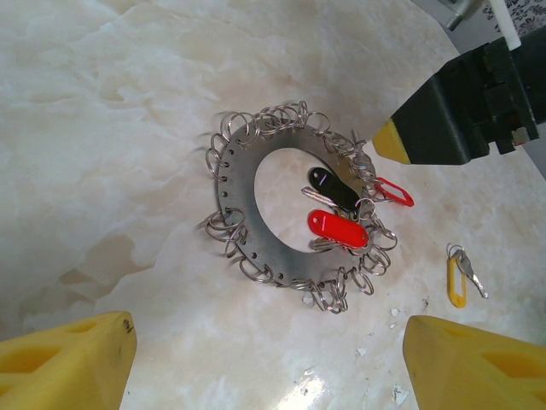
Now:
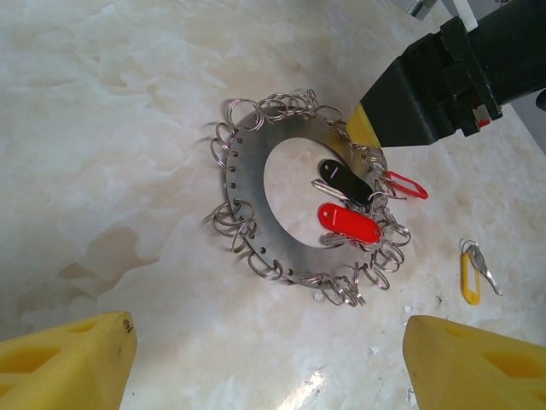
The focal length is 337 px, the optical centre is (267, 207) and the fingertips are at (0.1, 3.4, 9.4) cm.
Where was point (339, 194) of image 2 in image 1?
[327, 201]
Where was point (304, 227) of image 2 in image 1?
[293, 233]
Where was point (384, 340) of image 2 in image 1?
[371, 342]
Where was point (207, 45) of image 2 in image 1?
[201, 59]
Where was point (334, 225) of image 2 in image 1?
[323, 230]
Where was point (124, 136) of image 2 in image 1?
[121, 148]
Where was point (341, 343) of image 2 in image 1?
[329, 345]
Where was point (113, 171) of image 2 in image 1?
[110, 181]
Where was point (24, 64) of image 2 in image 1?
[25, 81]
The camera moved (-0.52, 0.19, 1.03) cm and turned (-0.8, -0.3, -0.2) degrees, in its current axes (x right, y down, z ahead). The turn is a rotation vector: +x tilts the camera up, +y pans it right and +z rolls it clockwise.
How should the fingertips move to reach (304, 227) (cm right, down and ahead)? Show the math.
Match in image 1: (293, 233)
Lens distortion: small
With the camera's turn undone = (293, 233) rotated by (0.8, 0.3, 0.2) degrees = (295, 228)
Disparity in x = 295 - 304 = -9 px, too small to triangulate
Depth ≈ 23.4 cm
Right of the camera = (x - centre x) * depth / focal length = (304 - 267) * 23.4 / 337 = 2.6 cm
Down from the camera = (y - centre y) * depth / focal length = (227 - 207) * 23.4 / 337 = 1.4 cm
From the fingertips = (right, down, depth) - fingertips = (2.6, 1.4, 23.4) - (0.1, 3.4, 9.4) = (2.5, -2.0, 14.0) cm
Between the fingers? no
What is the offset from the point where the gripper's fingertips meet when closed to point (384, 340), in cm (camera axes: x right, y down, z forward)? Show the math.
Match in image 1: (371, 342)
Lens distortion: small
With the camera's turn undone = (371, 342) rotated by (0.8, 0.3, 0.2) degrees = (372, 337)
Disparity in x = 372 - 384 = -12 px
Pixels from centre = 372 - 267 = 105 px
Depth = (focal length * move right - pixels from centre * move ahead) / disparity = (337 * (-0.52) - 105 * 1.03) / (-12) = (-175.24 - 108.15) / (-12) = -283.39 / (-12) = 23.6 cm
Right of the camera = (x - centre x) * depth / focal length = (384 - 267) * 23.6 / 337 = 8.2 cm
Down from the camera = (y - centre y) * depth / focal length = (340 - 207) * 23.6 / 337 = 9.3 cm
From the fingertips = (right, down, depth) - fingertips = (8.2, 9.3, 23.6) - (0.1, 3.4, 9.4) = (8.1, 5.9, 14.2) cm
Between the fingers? no
